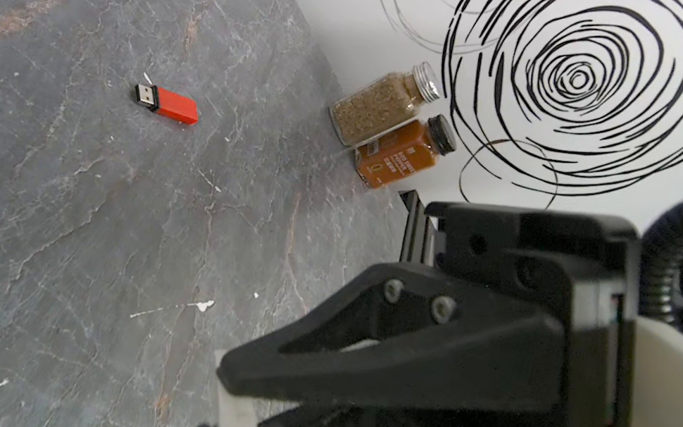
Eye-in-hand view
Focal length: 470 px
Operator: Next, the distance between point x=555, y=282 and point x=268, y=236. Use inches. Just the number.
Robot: 10.6
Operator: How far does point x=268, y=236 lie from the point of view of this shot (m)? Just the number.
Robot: 0.378
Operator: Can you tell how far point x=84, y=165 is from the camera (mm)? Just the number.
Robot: 238
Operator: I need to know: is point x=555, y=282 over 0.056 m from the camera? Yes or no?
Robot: yes
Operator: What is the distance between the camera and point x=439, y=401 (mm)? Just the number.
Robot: 122
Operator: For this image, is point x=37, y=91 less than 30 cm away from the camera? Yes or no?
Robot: yes
